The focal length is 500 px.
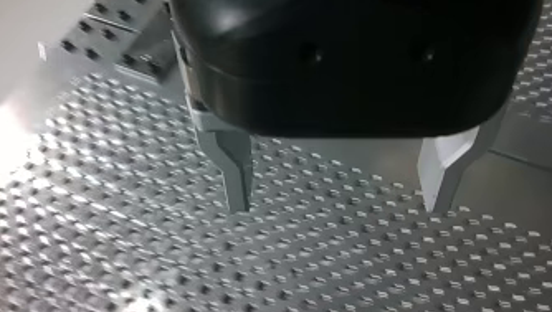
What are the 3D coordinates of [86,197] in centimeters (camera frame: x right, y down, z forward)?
(-16.5, 3.6, 44.8)

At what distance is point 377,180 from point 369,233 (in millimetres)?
53

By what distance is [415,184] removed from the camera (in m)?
0.442

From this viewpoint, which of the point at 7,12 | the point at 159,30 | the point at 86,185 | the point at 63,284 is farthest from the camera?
the point at 7,12

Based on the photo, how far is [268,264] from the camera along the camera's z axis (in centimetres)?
41.0

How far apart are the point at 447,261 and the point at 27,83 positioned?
1.420 feet

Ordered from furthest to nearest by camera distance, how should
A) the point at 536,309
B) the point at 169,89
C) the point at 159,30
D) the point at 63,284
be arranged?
1. the point at 159,30
2. the point at 169,89
3. the point at 63,284
4. the point at 536,309

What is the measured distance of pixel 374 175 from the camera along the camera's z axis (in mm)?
448

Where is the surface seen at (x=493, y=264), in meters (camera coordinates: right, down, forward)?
(0.178, 0.089, 0.401)

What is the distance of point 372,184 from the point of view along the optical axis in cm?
44.3

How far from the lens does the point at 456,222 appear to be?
421 mm

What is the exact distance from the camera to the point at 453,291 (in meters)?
0.390

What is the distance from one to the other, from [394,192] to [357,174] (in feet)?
0.119

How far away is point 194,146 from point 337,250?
16.6 centimetres

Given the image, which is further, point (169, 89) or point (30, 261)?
point (169, 89)

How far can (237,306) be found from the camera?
15.43 inches

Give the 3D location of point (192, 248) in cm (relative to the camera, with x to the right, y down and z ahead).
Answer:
(-6.9, 7.7, 41.9)

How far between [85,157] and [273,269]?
0.204 metres

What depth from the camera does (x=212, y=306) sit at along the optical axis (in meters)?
0.396

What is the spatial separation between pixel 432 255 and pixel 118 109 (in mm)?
321

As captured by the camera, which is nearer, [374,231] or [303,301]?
[303,301]

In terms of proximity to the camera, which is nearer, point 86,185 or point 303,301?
point 303,301

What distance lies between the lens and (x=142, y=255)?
0.417 metres
